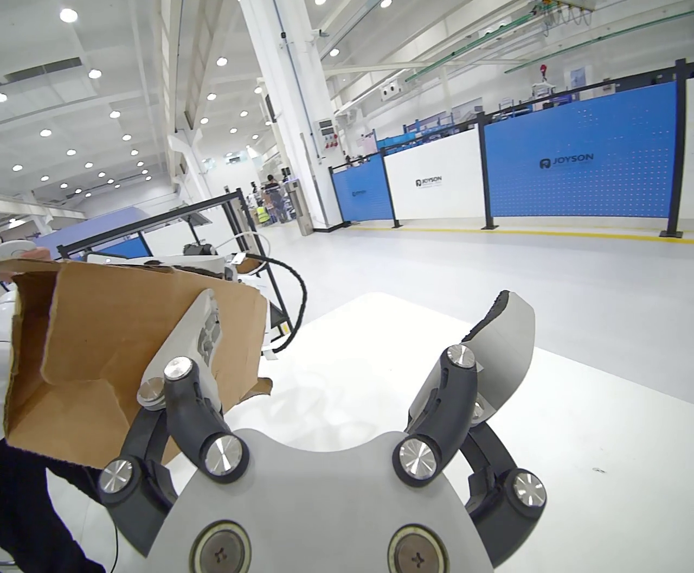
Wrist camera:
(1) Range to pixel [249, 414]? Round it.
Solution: 0.5m
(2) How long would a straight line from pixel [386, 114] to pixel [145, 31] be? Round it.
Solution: 4.3m
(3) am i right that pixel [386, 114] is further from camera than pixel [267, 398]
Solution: yes
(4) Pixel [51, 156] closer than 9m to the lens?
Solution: yes
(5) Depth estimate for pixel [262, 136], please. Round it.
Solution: 5.4m
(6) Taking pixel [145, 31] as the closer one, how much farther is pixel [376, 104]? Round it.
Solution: 1.7m
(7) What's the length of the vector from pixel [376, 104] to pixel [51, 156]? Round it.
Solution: 6.3m
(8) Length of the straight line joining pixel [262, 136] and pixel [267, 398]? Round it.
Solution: 6.0m
